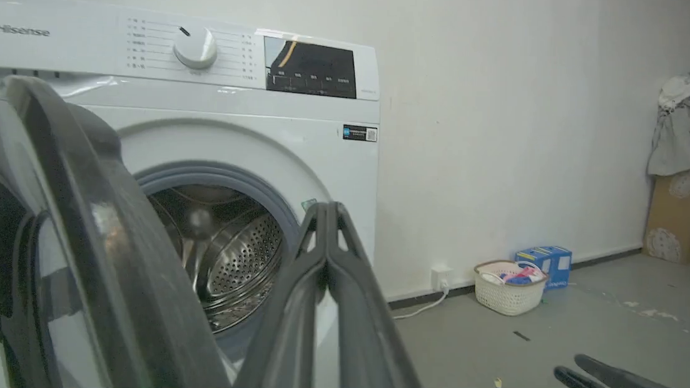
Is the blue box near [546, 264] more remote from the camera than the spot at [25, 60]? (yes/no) Yes.
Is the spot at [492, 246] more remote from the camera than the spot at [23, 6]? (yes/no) Yes.
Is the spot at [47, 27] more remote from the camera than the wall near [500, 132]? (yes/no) No.
